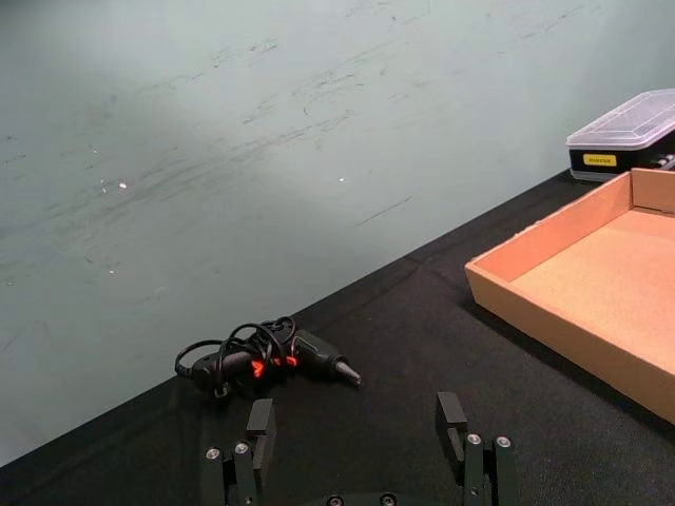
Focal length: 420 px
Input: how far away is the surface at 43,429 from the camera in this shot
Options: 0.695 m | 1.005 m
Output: 0.695 m
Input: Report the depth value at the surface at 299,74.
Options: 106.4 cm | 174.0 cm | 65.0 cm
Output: 65.0 cm
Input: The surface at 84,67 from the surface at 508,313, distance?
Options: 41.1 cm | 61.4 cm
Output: 61.4 cm
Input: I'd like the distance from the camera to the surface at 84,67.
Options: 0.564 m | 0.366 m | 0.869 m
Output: 0.564 m
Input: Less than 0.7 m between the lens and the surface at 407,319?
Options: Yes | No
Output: Yes
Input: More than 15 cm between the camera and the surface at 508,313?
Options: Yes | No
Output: Yes
